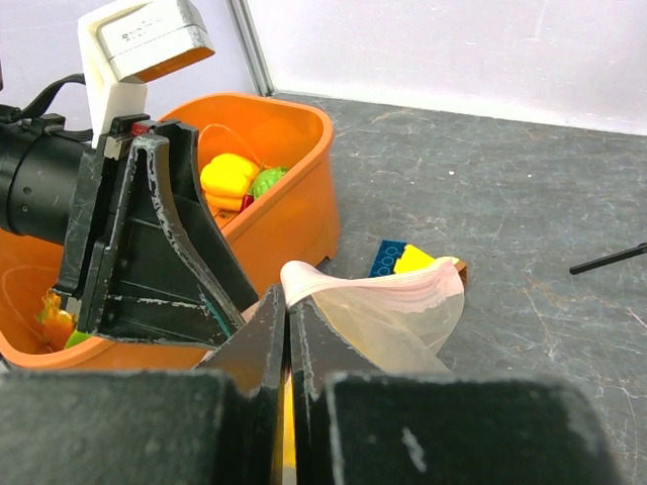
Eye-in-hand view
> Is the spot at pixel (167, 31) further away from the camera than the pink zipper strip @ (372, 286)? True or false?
True
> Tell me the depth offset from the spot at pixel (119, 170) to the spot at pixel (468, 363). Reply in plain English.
23.2 cm behind.
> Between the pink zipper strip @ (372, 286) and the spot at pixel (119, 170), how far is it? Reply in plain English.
Around 12.5 cm.
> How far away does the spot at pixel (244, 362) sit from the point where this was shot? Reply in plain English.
The camera is 8.2 cm from the spot at pixel (244, 362).
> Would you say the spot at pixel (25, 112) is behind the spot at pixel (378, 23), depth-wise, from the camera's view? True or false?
False
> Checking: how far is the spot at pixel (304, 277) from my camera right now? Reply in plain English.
That's 12.8 cm.
